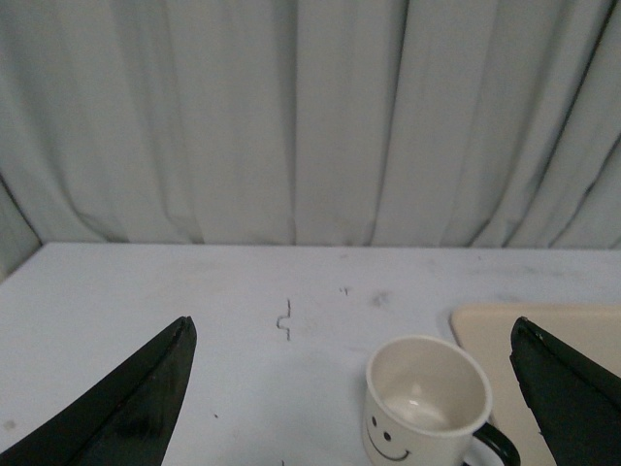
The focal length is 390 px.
Which way should the gripper move sideways to back away from the mug seen at (424, 409), right or left, from the camera's view?
[A] left
[B] right
Answer: [A] left
If the hand sits mid-frame, which side of it, left or right, has less room to spare because of the mug seen at (424, 409)?
[A] left
[B] right
Answer: [B] right
